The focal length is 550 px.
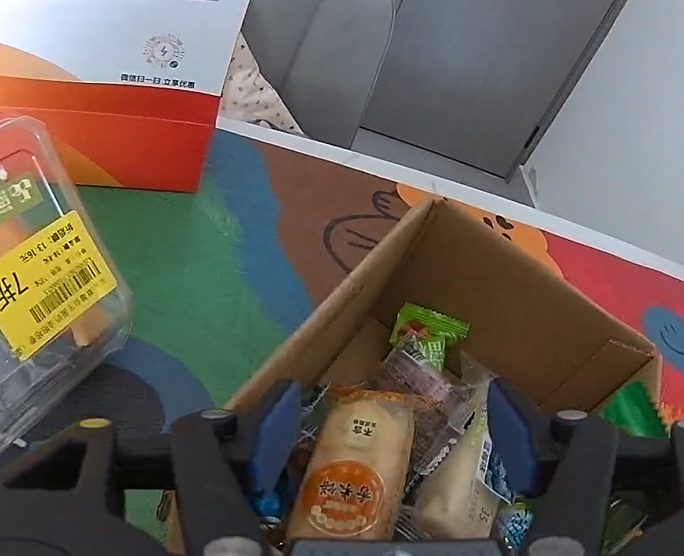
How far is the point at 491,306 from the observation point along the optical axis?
0.970 feet

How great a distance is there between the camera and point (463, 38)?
5.726ft

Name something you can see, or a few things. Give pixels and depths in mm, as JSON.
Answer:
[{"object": "orange rice-cracker pack", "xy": [353, 474], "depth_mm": 200}, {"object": "open cardboard box", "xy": [498, 282], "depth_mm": 287}]

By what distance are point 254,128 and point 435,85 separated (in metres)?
1.578

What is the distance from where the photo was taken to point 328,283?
0.363 meters

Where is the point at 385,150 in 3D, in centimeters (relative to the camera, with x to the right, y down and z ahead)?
(15.5, -46.2, 195.4)

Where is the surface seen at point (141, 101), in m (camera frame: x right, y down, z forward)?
(-0.125, -0.106, 0.312)

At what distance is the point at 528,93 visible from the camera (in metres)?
1.873

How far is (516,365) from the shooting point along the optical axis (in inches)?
12.14

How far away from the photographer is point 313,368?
250 mm

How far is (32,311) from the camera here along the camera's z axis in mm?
201

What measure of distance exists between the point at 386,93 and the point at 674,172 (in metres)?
1.059

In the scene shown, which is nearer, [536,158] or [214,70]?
[214,70]

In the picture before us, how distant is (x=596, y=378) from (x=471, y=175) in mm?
1866

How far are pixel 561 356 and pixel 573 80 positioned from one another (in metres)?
1.842

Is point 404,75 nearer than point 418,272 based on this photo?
No

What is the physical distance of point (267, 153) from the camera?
441 millimetres

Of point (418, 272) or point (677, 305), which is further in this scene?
point (677, 305)
